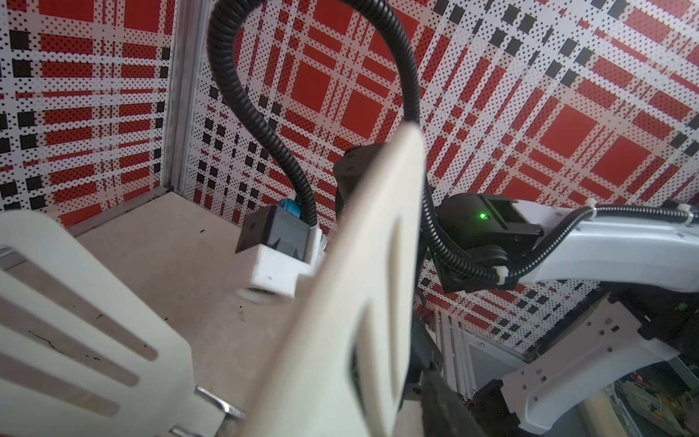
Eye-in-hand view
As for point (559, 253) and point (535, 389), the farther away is point (535, 389).
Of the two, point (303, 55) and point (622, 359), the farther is point (303, 55).
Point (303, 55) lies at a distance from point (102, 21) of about thirty centimetres.
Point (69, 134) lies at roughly forty-nine centimetres from the camera.
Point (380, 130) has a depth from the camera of fifty-nine centimetres.
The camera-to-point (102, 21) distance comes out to forty-five centimetres.
